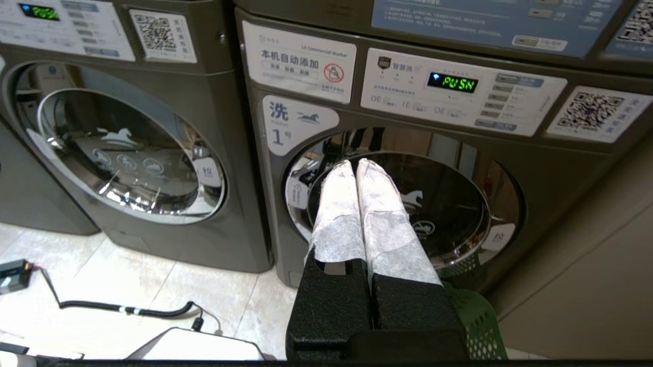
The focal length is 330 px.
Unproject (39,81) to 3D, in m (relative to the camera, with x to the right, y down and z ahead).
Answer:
(-0.626, -0.220, 0.716)

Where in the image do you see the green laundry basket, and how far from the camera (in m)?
(477, 316), 0.946 m

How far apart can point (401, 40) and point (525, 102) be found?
0.207 metres

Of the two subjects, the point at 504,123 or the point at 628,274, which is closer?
the point at 504,123

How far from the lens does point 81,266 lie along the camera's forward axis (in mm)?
1257

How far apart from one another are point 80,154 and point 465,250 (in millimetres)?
1043

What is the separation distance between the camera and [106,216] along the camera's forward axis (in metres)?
1.123

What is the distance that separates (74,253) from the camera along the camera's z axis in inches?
50.77

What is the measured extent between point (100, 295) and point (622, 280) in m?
1.560

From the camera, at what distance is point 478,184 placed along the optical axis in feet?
2.123

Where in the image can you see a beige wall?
(586, 281)

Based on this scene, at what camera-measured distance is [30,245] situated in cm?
130.0

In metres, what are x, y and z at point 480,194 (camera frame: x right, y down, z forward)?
(0.311, 0.023, 0.668)

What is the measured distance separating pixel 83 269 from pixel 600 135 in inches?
62.64

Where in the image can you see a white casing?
(194, 349)

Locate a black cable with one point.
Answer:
(123,308)

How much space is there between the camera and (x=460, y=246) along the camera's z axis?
0.819 metres

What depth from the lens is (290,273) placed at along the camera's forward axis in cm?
114.2

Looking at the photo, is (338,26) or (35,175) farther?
(35,175)

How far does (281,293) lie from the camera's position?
123.1 centimetres

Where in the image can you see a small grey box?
(15, 276)

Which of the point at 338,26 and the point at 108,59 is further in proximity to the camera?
the point at 108,59
